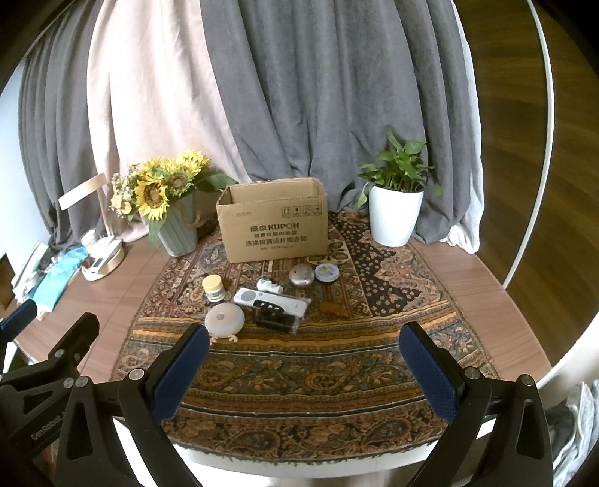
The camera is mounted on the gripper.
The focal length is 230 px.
Would it be a mistake to describe the ribbed pale-green vase as being to the left of the white potted plant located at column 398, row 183 in this photo? no
In image pixel coordinates, with x growing rightward, does the white potted plant have a smaller x value than the ribbed pale-green vase? no
